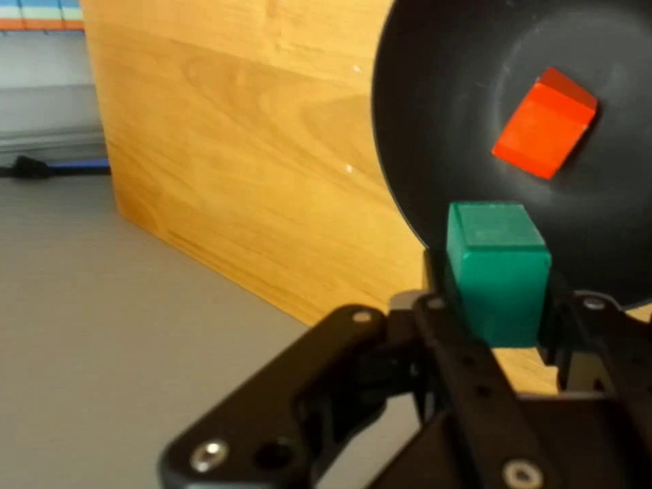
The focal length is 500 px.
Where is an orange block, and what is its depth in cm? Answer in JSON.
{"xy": [544, 130], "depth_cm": 24.2}
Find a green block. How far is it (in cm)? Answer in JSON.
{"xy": [506, 293], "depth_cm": 14.0}
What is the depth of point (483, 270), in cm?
13.6
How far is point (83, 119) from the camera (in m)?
0.758
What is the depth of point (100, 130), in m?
0.774
